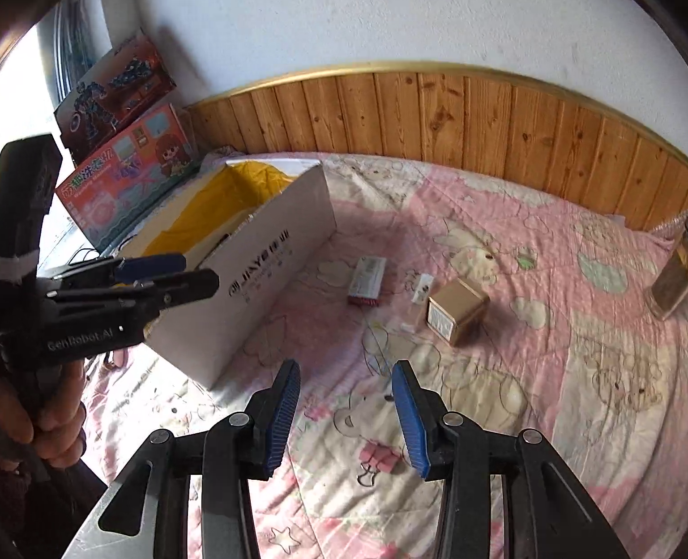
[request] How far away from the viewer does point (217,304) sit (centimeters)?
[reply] About 26 cm.
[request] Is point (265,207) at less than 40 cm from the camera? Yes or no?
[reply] Yes.
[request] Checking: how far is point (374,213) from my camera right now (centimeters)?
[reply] About 44 cm.
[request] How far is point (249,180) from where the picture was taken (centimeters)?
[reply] About 45 cm.
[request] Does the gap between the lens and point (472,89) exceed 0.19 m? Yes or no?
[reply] Yes.
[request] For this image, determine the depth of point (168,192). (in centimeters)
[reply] About 75 cm.
